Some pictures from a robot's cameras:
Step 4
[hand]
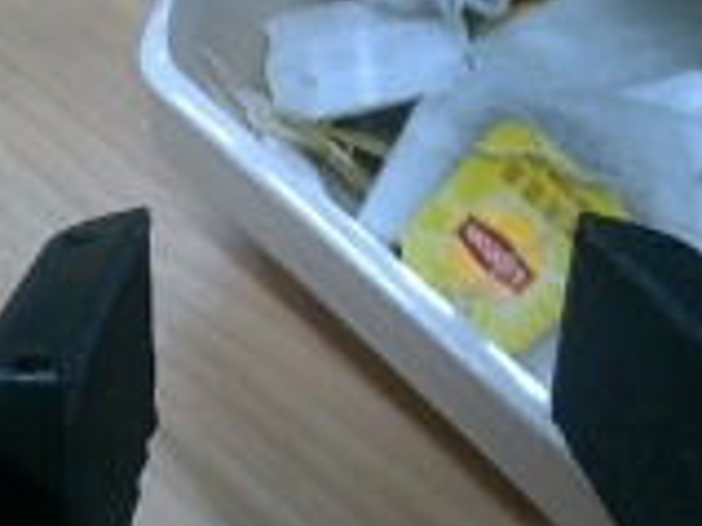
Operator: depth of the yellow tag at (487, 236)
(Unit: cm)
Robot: 15.7 centimeters.
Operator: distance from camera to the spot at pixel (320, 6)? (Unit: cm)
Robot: 19.3 centimeters.
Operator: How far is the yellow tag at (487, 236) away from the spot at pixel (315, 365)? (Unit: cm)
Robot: 6.3 centimeters.
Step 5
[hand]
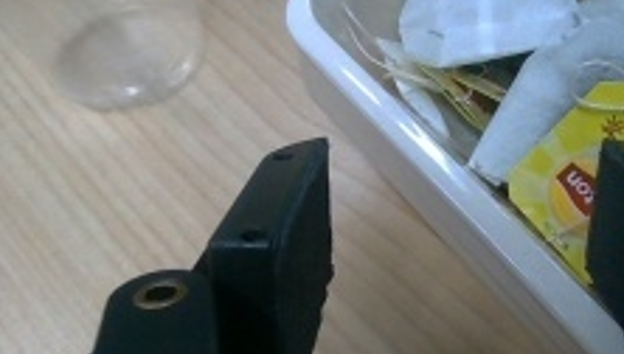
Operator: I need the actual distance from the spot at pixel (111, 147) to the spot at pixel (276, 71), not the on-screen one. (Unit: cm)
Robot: 5.6 centimeters.
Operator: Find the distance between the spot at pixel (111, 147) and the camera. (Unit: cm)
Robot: 19.2 centimeters.
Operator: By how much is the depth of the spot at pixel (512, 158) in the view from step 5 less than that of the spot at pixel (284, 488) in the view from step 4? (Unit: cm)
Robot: 6.9 centimeters.
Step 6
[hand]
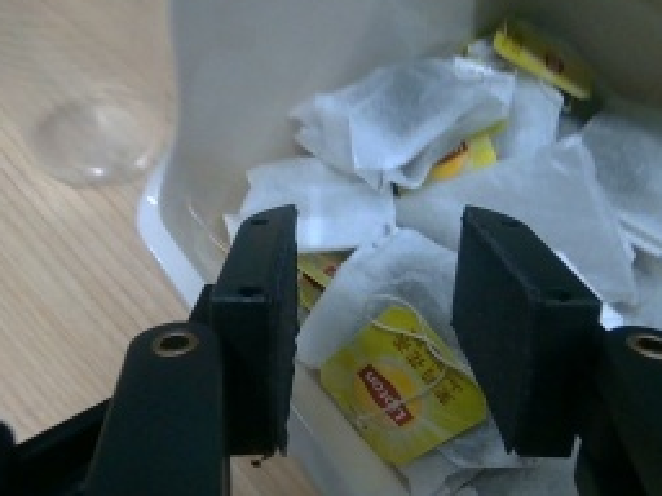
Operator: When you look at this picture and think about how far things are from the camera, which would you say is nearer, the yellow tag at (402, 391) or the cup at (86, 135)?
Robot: The yellow tag.
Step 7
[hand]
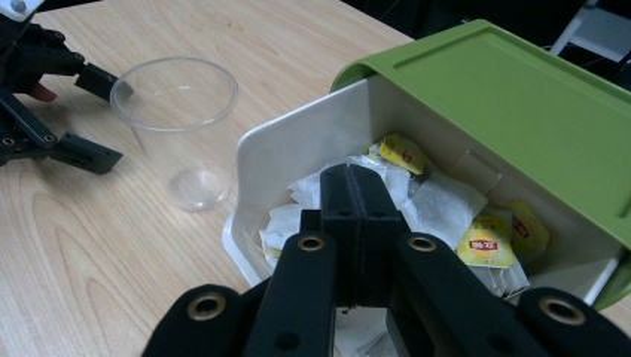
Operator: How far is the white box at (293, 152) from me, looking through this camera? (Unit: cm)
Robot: 17.6 centimeters.
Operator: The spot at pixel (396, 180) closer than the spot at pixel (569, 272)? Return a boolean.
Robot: False
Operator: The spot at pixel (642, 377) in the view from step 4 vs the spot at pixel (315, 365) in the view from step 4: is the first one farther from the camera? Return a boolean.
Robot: False
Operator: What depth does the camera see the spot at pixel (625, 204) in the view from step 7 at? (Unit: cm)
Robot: 12.6 centimeters.
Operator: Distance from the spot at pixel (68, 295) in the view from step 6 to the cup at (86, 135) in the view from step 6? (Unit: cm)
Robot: 5.1 centimeters.
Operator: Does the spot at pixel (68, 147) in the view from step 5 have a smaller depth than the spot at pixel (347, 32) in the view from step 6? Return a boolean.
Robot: False
